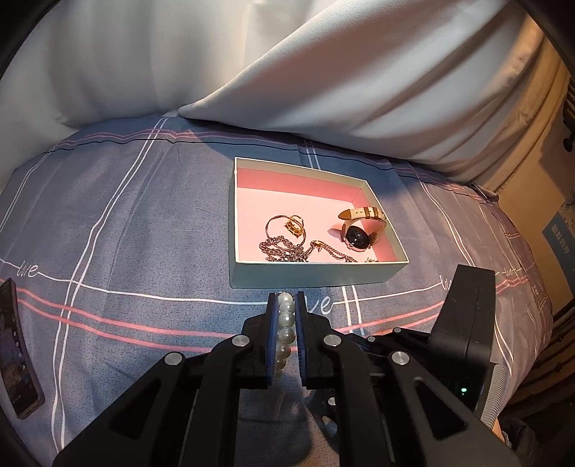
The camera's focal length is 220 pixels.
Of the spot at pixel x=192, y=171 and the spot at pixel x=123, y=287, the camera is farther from the spot at pixel x=192, y=171.
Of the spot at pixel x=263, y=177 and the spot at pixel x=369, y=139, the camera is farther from the spot at pixel x=369, y=139.
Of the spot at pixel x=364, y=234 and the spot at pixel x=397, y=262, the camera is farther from the spot at pixel x=364, y=234.
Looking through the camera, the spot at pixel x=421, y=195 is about 43.3 centimeters away.
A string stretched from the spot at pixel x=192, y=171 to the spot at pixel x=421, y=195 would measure 47.1 centimeters.
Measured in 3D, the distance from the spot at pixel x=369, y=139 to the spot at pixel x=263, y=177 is 22.1 centimeters.
